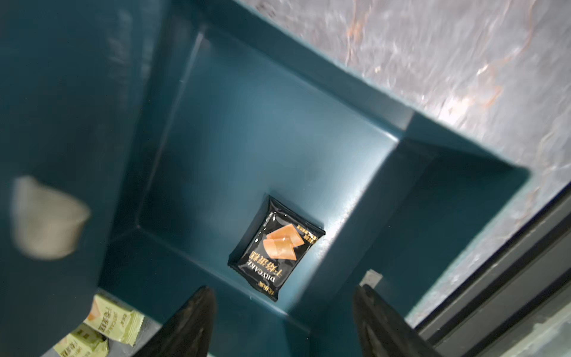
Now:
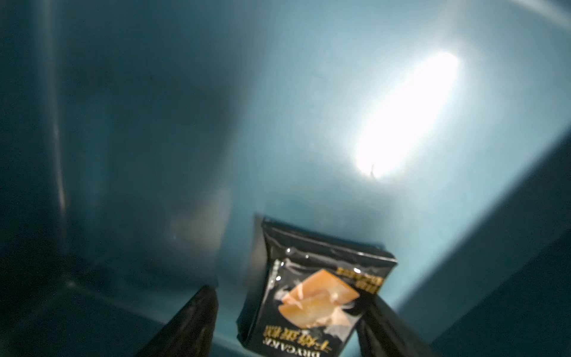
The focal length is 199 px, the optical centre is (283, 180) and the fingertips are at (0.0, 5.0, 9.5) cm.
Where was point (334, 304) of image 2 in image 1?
[291, 245]
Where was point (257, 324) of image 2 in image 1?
[246, 252]
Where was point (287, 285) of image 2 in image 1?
[270, 230]
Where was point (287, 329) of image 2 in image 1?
[263, 256]
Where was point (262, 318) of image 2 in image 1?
[251, 248]
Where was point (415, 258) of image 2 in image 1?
[330, 234]
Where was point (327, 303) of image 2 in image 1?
[287, 244]
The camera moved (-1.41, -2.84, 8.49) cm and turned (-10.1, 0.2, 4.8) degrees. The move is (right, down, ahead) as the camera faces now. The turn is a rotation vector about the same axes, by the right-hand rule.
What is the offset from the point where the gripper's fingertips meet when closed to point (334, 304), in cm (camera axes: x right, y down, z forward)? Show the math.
In image 1: (291, 245)
Lens distortion: small
Without the rotation = (291, 245) rotated by (10.1, -0.2, -4.8) degrees = (294, 207)
Shift in y = 207 - 304 = -97 px
Pixels from centre = 207 - 180 = 27 px
Depth = (focal length × move down - pixels from centre × move ahead) / shift = (199 × (-2.84) - 27 × 8.49) / (-97) = (-565.16 - 229.23) / (-97) = -794.39 / (-97) = 8.2 cm
Right of the camera ≈ 2.1 cm
Down from the camera ≈ 4.8 cm
From the fingertips = (right, down, depth) - fingertips = (2.1, 4.8, 8.2) - (0.0, 5.0, 9.5) = (2.1, -0.2, -1.3) cm
Between the fingers? maybe
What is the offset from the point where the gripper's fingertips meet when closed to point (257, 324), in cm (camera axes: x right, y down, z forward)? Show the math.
In image 1: (246, 252)
Lens distortion: small
Without the rotation = (246, 252) rotated by (10.1, -0.2, -4.8) degrees = (251, 217)
Shift in y = 217 - 324 = -107 px
Pixels from centre = 217 - 180 = 37 px
Depth = (focal length × move down - pixels from centre × move ahead) / shift = (199 × (-2.84) - 37 × 8.49) / (-107) = (-565.16 - 314.13) / (-107) = -879.29 / (-107) = 8.2 cm
Right of the camera ≈ -1.1 cm
Down from the camera ≈ 5.5 cm
From the fingertips = (right, down, depth) - fingertips = (-1.1, 5.5, 8.2) - (0.0, 5.0, 9.5) = (-1.1, 0.5, -1.3) cm
Between the fingers? yes
